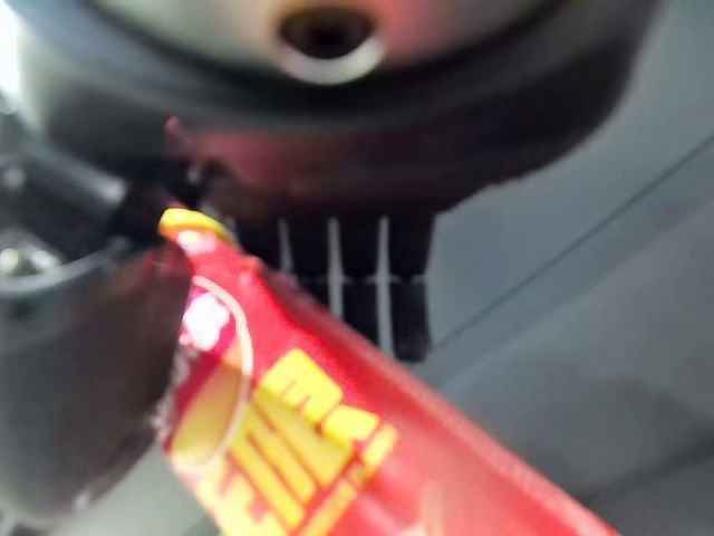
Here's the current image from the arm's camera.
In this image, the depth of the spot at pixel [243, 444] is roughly 70 mm.
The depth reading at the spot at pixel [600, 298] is 292 mm.
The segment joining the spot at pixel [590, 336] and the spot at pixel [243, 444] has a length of 328 mm.
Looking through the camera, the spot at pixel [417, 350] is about 118 mm away.
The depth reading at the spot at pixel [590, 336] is 301 mm.
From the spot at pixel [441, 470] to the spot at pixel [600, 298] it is 301 mm.
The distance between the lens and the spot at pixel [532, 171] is 62 mm.
